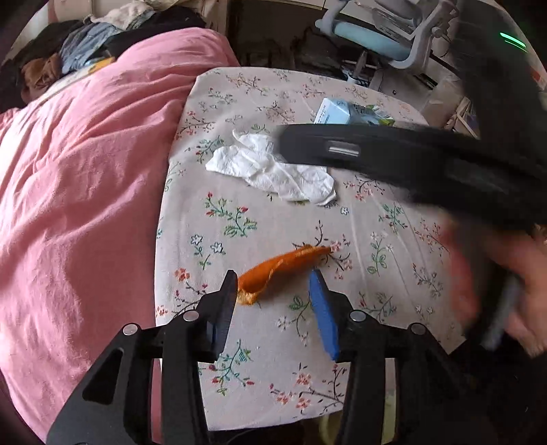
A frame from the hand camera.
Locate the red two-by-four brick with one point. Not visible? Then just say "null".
null

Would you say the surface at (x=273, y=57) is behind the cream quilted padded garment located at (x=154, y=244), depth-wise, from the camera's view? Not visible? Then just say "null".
null

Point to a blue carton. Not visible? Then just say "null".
(x=342, y=111)

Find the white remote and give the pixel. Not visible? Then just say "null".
null

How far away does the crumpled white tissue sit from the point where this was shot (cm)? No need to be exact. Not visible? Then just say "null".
Close to 20 cm.

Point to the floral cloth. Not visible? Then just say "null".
(x=239, y=219)

